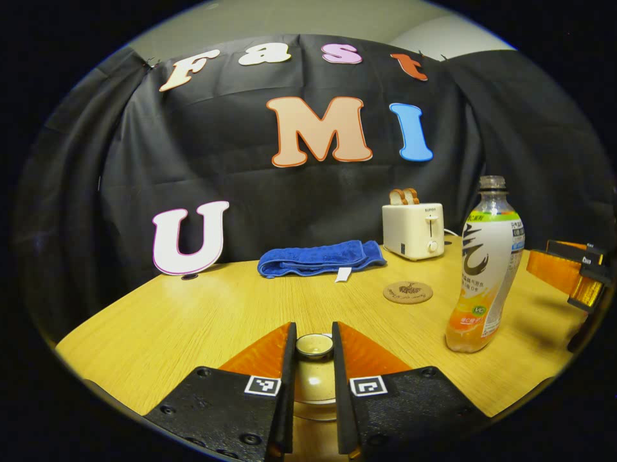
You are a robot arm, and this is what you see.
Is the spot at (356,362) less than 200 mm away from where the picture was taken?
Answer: Yep.
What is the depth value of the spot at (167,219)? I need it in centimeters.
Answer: About 67.2 cm.
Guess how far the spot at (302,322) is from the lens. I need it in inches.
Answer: About 11.3 in.
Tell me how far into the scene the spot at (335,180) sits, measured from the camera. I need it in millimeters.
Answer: About 732 mm.
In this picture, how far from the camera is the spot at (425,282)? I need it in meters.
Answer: About 0.384 m.
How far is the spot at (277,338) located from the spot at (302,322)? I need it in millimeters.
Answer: About 180 mm.
